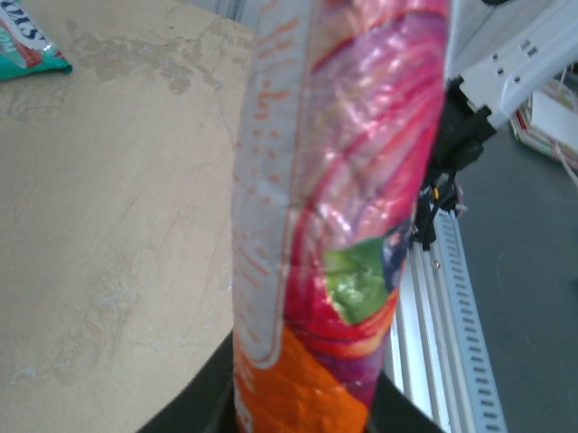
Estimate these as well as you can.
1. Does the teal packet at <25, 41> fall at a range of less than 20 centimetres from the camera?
No.
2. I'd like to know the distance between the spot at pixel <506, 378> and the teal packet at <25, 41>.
637 millimetres.
